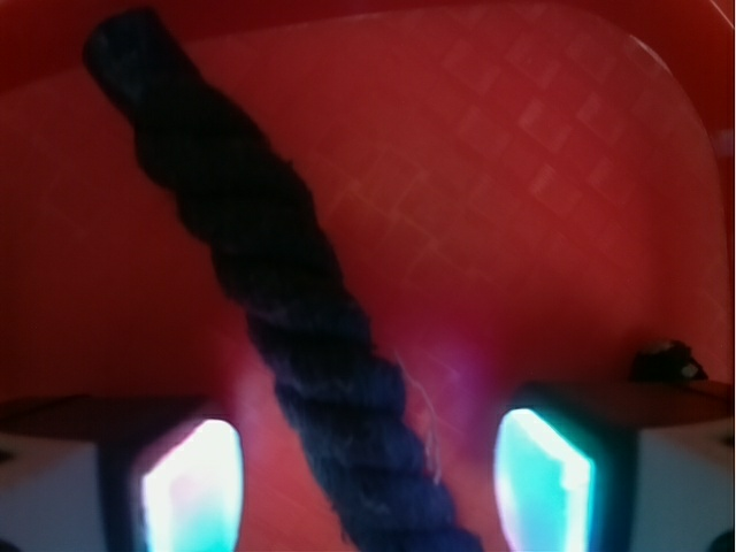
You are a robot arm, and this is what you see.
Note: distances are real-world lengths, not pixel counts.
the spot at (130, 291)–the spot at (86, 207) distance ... 2.0 centimeters
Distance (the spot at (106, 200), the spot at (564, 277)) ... 10.3 centimeters
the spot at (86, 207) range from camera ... 7.9 centimeters
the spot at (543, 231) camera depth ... 8.5 centimeters
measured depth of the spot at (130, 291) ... 8.1 centimeters
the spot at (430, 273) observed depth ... 8.4 centimeters
